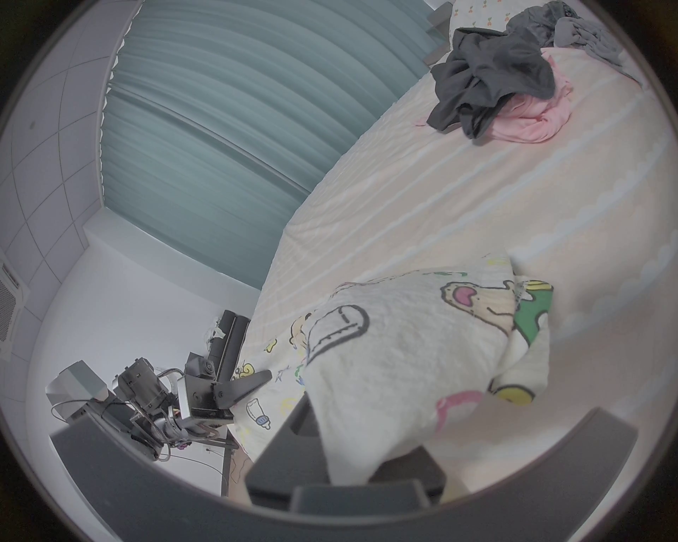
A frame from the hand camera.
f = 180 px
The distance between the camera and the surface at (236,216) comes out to 1.60 meters.
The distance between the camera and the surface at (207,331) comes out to 1.87 meters.
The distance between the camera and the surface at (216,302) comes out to 2.03 meters.
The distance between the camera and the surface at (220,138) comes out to 1.06 meters.
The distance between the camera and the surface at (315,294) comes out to 0.44 meters.
